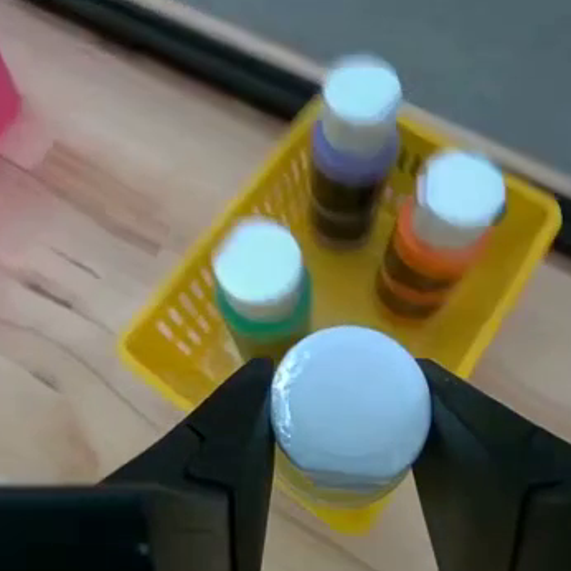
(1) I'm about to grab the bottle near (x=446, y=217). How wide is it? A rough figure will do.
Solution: 31 millimetres
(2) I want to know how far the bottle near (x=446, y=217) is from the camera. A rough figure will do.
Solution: 171 millimetres
